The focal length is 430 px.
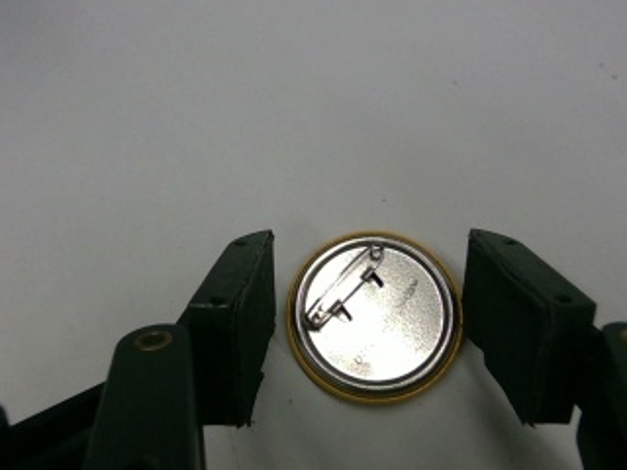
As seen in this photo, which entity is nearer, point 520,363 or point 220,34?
point 520,363

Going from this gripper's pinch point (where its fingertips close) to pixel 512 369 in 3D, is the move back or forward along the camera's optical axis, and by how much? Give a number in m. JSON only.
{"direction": "back", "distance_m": 0.038}

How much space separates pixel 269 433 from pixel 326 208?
6.1 centimetres

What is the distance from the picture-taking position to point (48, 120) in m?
0.149

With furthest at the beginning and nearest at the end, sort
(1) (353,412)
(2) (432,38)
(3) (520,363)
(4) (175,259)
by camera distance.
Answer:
1. (2) (432,38)
2. (4) (175,259)
3. (1) (353,412)
4. (3) (520,363)

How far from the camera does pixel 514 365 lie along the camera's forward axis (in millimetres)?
73

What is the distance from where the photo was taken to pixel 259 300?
0.266 feet

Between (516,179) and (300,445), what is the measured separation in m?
0.094

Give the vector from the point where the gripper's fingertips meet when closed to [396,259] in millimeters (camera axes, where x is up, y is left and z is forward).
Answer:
(0, -8, 0)

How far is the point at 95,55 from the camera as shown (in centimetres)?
16.2

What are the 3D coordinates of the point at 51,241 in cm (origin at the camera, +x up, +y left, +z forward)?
(-0.2, 7.6, 12.6)

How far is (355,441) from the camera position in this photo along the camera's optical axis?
0.096 m

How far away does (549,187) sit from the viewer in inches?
4.80

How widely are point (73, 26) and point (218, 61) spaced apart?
0.212ft

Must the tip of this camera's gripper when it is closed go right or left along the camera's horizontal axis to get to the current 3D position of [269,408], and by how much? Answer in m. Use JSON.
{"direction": "left", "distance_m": 0.025}

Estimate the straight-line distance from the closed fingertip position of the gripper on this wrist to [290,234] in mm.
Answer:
24

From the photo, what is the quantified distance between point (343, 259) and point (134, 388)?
66mm

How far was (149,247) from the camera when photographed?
123 millimetres

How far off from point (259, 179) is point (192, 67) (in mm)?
57

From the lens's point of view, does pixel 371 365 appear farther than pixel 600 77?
No

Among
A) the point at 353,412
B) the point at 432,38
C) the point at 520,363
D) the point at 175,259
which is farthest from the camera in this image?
the point at 432,38

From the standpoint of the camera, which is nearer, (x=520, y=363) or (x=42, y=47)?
(x=520, y=363)

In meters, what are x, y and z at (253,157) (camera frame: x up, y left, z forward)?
(0.024, 0.019, 0.135)

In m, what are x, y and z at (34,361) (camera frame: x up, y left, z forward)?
(-0.032, 0.070, 0.111)

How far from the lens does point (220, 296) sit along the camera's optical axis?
70 mm

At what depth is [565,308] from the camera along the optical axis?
6.2 centimetres

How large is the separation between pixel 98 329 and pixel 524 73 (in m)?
0.154
